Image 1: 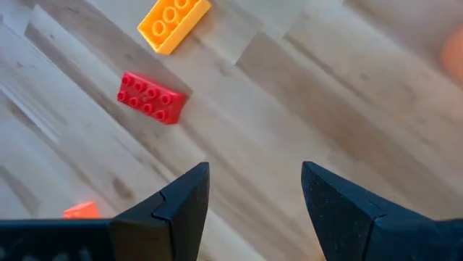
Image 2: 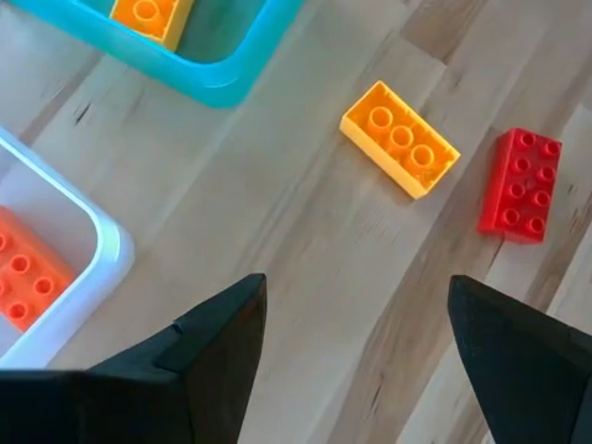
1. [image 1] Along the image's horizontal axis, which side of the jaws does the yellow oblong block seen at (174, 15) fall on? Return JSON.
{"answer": "left"}
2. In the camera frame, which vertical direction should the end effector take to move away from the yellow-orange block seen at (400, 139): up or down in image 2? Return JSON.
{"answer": "down"}
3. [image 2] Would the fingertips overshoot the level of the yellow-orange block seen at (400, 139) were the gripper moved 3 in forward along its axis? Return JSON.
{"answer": false}
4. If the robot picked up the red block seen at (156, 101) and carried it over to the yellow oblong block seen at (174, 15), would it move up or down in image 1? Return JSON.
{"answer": "up"}
